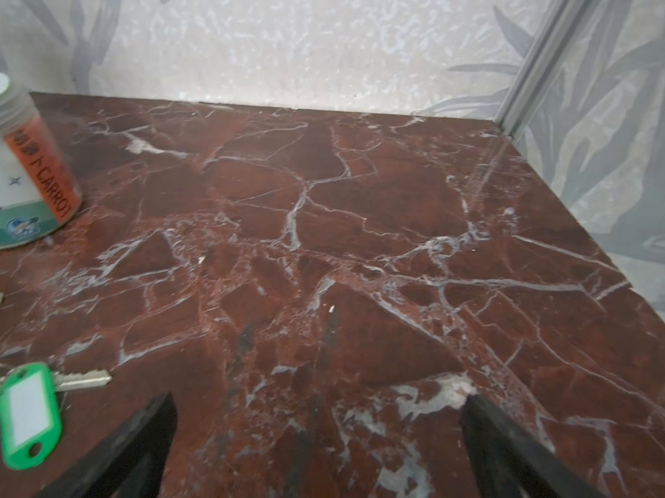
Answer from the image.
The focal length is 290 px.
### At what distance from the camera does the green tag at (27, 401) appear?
14.9 centimetres.

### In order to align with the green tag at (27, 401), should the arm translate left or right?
Left.

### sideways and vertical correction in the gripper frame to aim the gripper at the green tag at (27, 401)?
Left by 14.6 centimetres and down by 4.8 centimetres.

